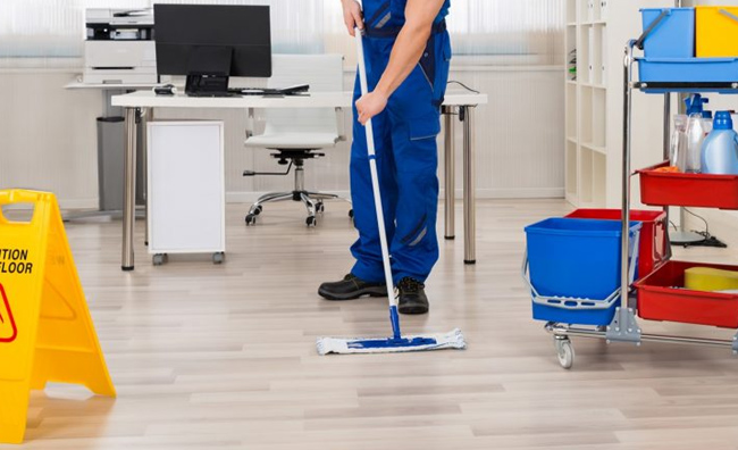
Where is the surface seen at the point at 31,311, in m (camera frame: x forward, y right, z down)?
(2.43, -0.72, 0.18)

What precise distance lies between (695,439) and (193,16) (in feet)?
8.83

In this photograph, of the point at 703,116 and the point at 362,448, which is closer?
the point at 362,448

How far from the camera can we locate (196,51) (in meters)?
4.38

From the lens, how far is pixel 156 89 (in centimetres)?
438

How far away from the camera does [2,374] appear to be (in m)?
2.42

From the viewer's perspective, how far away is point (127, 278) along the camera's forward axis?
428 centimetres

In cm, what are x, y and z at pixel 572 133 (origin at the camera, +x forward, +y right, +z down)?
(632, 113, -51)

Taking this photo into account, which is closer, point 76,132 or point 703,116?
point 703,116

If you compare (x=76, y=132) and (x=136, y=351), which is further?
(x=76, y=132)

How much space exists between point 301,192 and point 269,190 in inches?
31.9

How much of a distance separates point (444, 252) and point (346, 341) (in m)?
1.64

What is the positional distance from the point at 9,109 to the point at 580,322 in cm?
424

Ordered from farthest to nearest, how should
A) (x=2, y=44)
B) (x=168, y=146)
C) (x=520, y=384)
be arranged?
(x=2, y=44), (x=168, y=146), (x=520, y=384)

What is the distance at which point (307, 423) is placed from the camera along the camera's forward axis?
2545 mm

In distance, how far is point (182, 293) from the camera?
399cm

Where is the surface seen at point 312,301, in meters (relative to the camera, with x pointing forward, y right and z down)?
(3.85, -0.19, 0.26)

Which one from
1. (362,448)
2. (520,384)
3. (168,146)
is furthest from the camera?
(168,146)

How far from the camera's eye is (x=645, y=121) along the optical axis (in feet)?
17.5

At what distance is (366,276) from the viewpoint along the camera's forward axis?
152 inches

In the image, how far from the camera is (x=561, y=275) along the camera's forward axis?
2.95 m

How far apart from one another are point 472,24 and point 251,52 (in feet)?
7.53

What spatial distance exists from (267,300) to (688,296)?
5.01ft
